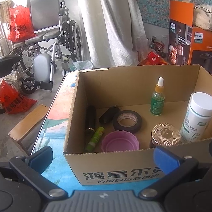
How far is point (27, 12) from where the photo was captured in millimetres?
1081

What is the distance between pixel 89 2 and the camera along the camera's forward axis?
1046mm

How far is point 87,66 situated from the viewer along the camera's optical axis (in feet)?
4.42

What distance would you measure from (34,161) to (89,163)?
0.11 metres

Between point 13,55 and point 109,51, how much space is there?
2.722ft

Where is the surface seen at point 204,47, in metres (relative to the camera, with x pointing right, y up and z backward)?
(0.921, 0.555, -1.180)

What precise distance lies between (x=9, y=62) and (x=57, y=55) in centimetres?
38.5

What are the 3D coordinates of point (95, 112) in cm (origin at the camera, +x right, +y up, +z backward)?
(-2.7, -1.7, -40.8)

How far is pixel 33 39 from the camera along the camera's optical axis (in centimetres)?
112.8

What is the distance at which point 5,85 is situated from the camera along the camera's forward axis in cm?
108.0

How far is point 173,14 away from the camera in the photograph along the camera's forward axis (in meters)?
1.30

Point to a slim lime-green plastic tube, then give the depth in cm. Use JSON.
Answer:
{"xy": [95, 139], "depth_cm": 33.2}

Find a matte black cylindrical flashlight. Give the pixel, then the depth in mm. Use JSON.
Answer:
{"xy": [91, 119], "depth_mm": 376}

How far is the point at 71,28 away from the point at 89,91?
1.26 m

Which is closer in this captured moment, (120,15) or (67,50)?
(120,15)

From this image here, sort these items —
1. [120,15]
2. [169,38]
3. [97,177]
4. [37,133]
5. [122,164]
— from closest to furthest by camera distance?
[122,164] → [97,177] → [37,133] → [120,15] → [169,38]

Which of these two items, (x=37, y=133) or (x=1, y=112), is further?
(x=1, y=112)

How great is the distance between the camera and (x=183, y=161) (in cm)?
9.5

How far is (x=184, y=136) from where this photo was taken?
30.3 centimetres

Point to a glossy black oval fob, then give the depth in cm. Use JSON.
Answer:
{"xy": [108, 114], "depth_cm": 39.0}
